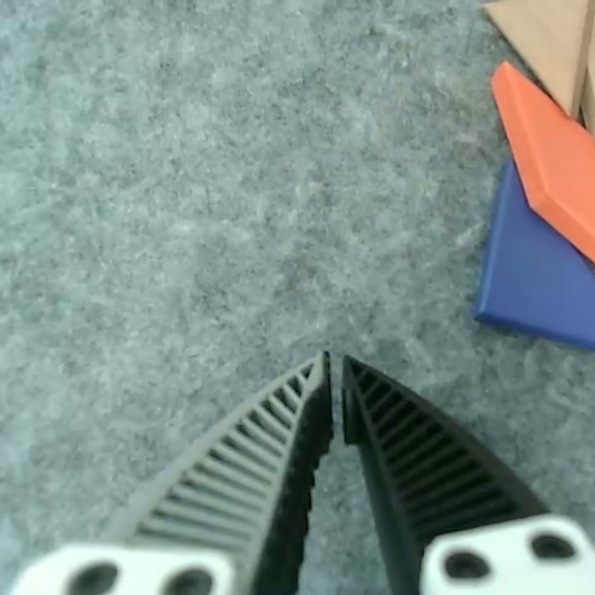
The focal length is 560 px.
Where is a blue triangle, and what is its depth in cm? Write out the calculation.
Pixel: (541, 290)
Edge pixels: (488, 323), (581, 257)
Apparent size = √((581 − 488)² + (323 − 257)²) = 114 px
Real size ≈ 3.1 cm
Distance = focal length × real size / apparent size = 560 × 3.1 / 114 = 15.2 cm
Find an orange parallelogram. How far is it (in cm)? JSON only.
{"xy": [560, 164], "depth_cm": 15.1}
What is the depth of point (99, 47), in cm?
15.7
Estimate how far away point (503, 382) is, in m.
0.153
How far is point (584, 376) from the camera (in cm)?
15.5
